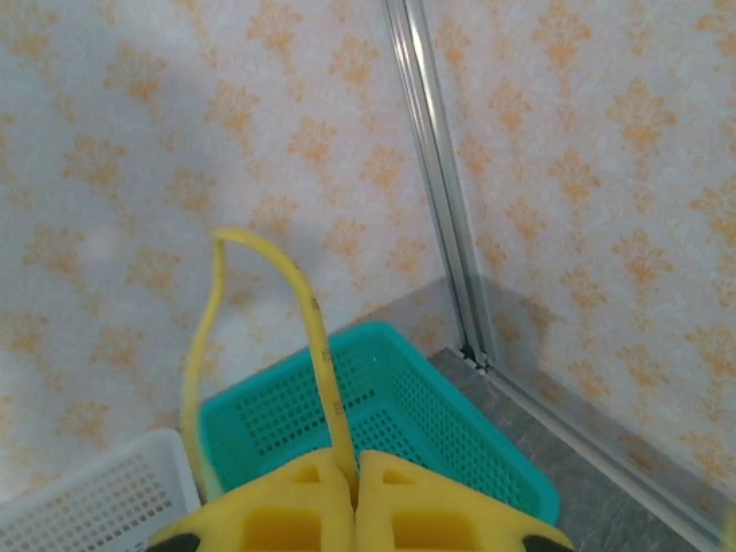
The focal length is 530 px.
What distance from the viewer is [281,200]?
0.59m

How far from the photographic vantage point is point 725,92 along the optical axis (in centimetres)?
32.4

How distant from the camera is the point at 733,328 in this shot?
1.291 feet

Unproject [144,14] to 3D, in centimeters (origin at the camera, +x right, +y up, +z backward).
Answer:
(-20.3, 23.8, -47.2)

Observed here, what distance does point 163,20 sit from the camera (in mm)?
480

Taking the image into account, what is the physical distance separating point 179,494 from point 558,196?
540 mm

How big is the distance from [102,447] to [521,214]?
541 mm

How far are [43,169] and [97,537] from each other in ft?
1.37

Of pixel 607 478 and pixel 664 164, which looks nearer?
pixel 664 164

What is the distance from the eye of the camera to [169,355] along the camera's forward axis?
59.5 centimetres

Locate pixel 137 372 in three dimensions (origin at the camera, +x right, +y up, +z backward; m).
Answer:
(-0.260, -0.109, -0.585)

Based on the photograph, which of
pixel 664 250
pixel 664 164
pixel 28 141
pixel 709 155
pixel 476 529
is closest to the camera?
pixel 476 529

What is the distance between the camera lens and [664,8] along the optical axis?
33.4 centimetres

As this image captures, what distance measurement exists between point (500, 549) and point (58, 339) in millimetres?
582

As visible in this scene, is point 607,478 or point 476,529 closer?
point 476,529

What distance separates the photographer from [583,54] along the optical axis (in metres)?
0.40

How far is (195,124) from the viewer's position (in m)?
0.52

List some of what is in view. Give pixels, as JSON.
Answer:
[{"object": "single yellow cable", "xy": [317, 332]}]
